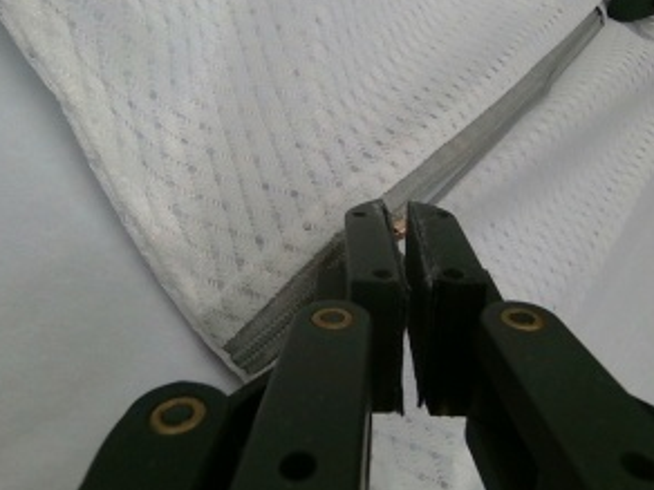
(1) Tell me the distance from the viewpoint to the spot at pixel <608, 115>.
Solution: About 8.6in
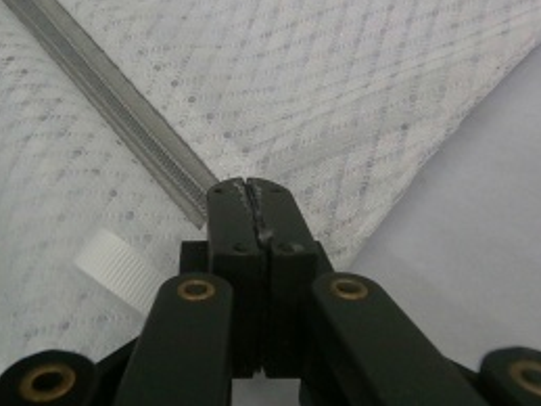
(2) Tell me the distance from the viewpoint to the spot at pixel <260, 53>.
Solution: About 5.6in
